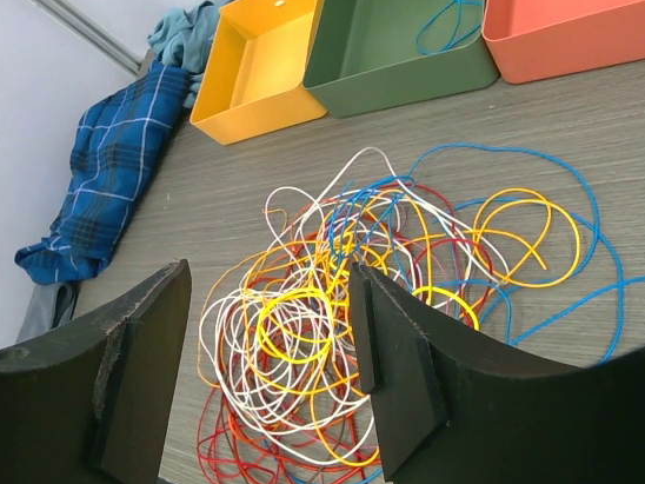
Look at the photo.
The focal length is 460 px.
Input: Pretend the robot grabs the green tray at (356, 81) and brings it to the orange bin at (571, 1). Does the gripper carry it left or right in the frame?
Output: right
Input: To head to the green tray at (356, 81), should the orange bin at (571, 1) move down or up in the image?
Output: down
